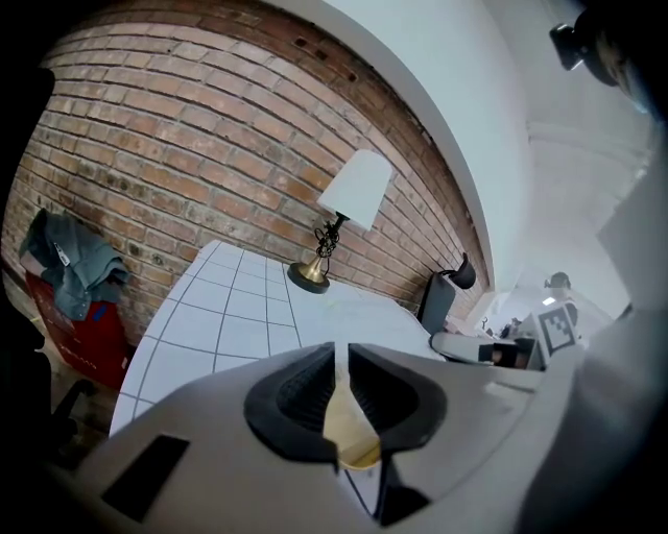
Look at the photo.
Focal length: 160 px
Between pixel (404, 344) and pixel (406, 285), which is at greater depth? -> Pixel (406, 285), it's more distant.
Estimate how far from the lens pixel (330, 203) is. -> 13.5 in.
Please compare pixel (474, 341) and pixel (294, 202) and say which is nearer to the camera. -> I'd say pixel (474, 341).
So how far away from us is pixel (297, 151) in this picture? -> Estimated at 14.8 in.
Estimate how far from the lens pixel (239, 246) is. -> Close to 16.8 in.
